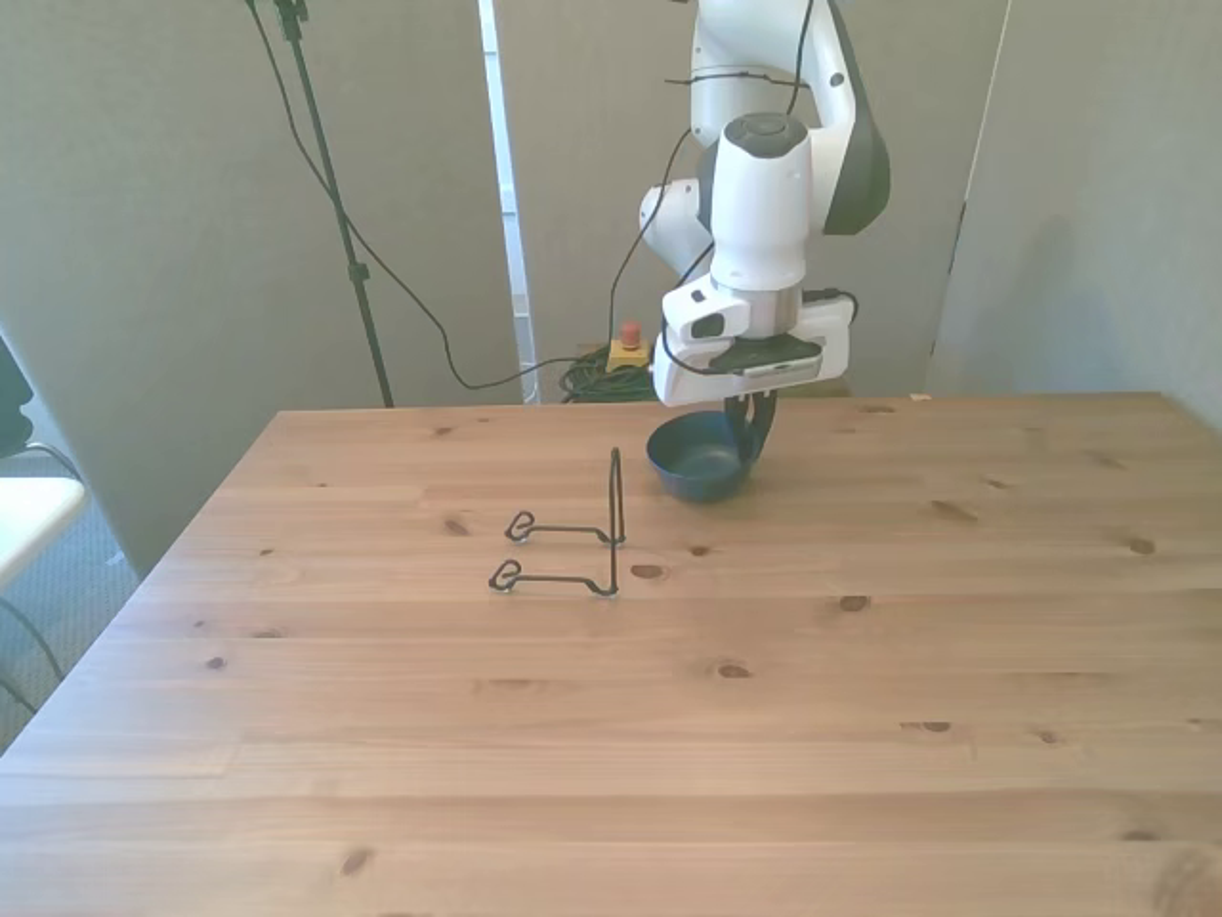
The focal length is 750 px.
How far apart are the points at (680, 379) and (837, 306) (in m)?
0.168
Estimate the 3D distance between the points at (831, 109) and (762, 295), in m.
0.216
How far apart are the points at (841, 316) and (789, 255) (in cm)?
10.8
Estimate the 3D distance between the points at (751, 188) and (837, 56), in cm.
23.0
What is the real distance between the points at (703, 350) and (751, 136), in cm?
18.9
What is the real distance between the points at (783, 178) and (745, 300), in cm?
10.9
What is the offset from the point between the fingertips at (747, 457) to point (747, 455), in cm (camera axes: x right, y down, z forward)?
-0.3, -0.2, -1.6
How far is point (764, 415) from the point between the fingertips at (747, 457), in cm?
6.4
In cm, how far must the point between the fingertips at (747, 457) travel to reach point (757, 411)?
6.9
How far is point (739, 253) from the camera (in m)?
0.645
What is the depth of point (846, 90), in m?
0.712
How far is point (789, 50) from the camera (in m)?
0.761
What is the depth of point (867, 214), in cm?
69.5
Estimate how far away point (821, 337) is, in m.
0.733
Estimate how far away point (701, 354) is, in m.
0.718
